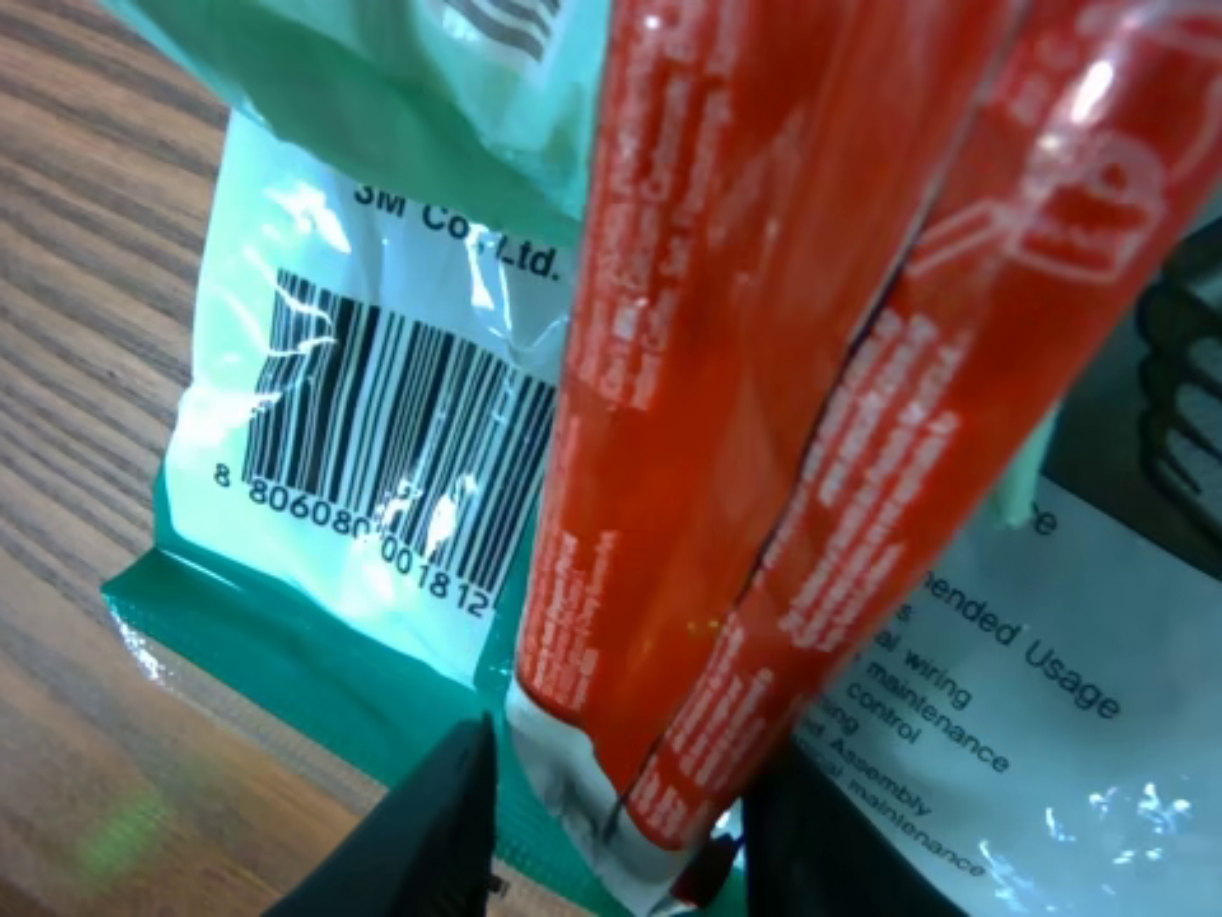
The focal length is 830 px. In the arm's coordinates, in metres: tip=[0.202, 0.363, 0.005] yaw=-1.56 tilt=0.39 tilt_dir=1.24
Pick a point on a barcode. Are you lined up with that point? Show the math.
Barcode: pixel (403, 424)
Going straight down, the gripper lands at: (616, 760)
Error right in the image ≈ -0.028 m
Error up in the image ≈ 0.036 m
Image right, in the arm's axes = (cos(yaw), sin(yaw)) = (cos(-1.56), sin(-1.56)) = (0.011, -1.000)
Image up, in the arm's axes = (-sin(yaw), cos(yaw)) = (1.000, 0.011)
Move = error right * image right + error up * image up = -0.028 * (0.011, -1.000) + 0.036 * (1.000, 0.011) = (0.036, 0.028) m
New position = tip + move = (0.202, 0.363) + (0.036, 0.028) = (0.238, 0.391) m
Length of the move = sqrt(0.036^2 + 0.028^2) = 0.046 m
Lined up (within 0.02 m)? 0.046 >= 0.02, so no
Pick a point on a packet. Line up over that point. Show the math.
Packet: pixel (703, 612)
Going straight down, the gripper lands at: (616, 760)
Error right in the image ≈ 0.015 m
Error up in the image ≈ 0.033 m
Image right, in the arm's axes = (cos(yaw), sin(yaw)) = (cos(-1.56), sin(-1.56)) = (0.011, -1.000)
Image up, in the arm's axes = (-sin(yaw), cos(yaw)) = (1.000, 0.011)
Move = error right * image right + error up * image up = 0.015 * (0.011, -1.000) + 0.033 * (1.000, 0.011) = (0.033, -0.015) m
New position = tip + move = (0.202, 0.363) + (0.033, -0.015) = (0.235, 0.348) m
Length of the move = sqrt(0.033^2 + (-0.015)^2) = 0.036 m
Lined up already (within 0.02 m)? 0.036 >= 0.02, so no
